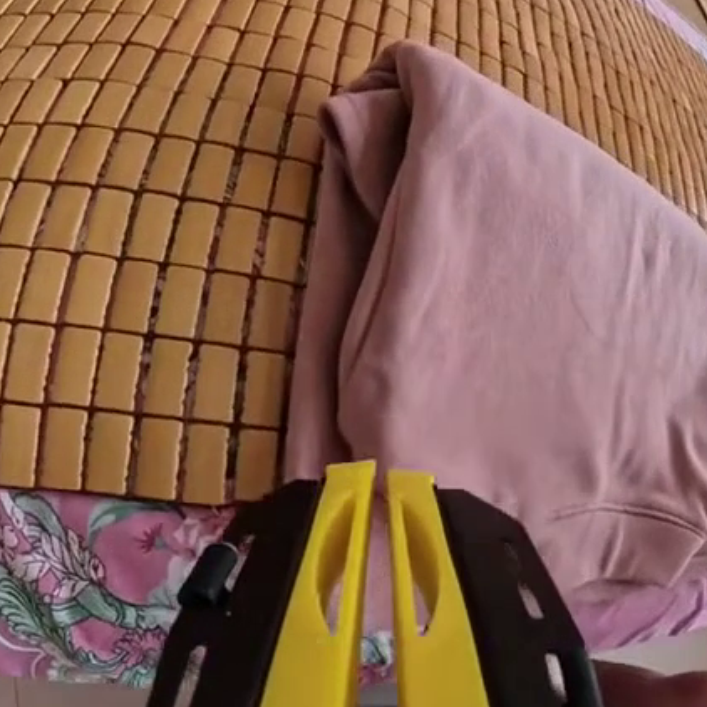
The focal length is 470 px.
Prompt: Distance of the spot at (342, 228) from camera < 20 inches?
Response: Yes

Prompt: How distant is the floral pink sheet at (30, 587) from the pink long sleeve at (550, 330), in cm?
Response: About 27.5 centimetres.

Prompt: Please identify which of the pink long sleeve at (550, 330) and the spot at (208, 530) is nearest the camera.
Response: The spot at (208, 530), it seems.

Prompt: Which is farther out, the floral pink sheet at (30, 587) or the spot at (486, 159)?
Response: The spot at (486, 159) is further away.

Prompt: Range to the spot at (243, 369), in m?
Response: The spot at (243, 369) sits about 0.214 metres away.

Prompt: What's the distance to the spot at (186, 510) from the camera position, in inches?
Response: Its depth is about 7.6 inches.

